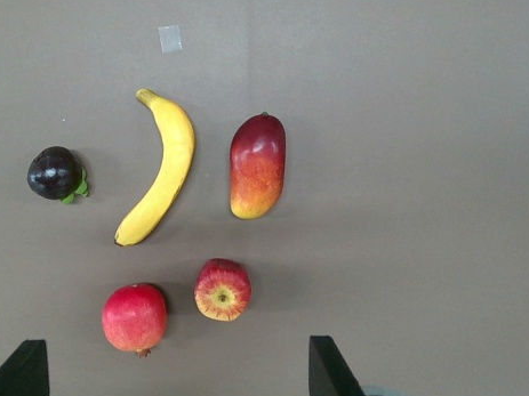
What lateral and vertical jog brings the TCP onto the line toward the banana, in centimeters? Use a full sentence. The end effector points straight at the banana after shifting 4.5 cm to the left and 4.2 cm up.
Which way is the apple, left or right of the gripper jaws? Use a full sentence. With respect to the fingers, the apple is located on the right.
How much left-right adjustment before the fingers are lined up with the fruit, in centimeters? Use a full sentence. Compared with the fingertips, the fruit sits off to the side by 7.5 cm to the left.
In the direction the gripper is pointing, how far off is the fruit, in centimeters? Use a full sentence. The forward distance from the fingertips along the gripper's axis to the fruit is 33.2 cm.
